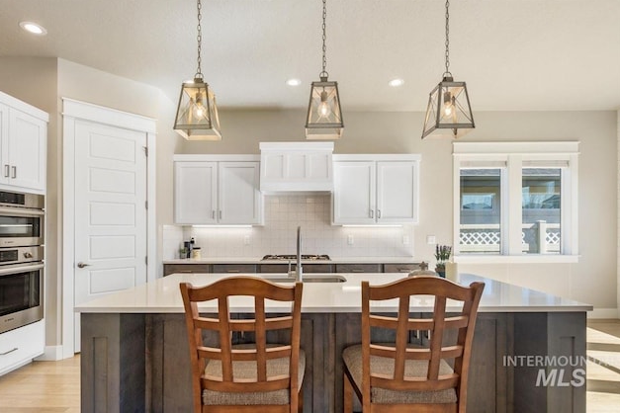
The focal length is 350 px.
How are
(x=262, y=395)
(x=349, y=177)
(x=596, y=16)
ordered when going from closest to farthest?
(x=262, y=395), (x=596, y=16), (x=349, y=177)

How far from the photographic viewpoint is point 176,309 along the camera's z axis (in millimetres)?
1623

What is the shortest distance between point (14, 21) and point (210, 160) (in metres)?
2.17

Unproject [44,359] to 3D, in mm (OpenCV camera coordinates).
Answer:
(-2454, 1409, 3195)

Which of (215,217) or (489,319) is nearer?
(489,319)

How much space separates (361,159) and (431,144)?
1.12 meters

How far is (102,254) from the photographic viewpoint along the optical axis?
355 cm

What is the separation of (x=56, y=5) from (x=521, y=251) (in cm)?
565

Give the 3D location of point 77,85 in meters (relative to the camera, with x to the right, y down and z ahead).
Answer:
(-2.31, -1.20, 3.43)

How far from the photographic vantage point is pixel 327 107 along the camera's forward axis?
6.52 ft

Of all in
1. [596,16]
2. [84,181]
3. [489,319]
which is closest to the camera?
[489,319]

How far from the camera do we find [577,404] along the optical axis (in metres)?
1.68

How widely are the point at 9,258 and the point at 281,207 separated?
2822 millimetres

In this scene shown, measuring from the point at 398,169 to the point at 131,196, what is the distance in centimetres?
314

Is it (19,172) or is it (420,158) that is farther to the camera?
(420,158)

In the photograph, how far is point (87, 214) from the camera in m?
3.46

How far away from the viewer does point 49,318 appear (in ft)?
10.5

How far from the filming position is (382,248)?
4659 millimetres

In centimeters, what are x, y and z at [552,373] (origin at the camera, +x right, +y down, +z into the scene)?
(116, 80, 167)

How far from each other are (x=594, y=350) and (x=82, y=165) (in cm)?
544

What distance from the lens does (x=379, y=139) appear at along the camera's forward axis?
478 centimetres

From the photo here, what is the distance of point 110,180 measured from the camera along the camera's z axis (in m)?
3.64

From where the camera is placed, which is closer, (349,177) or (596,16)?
(596,16)
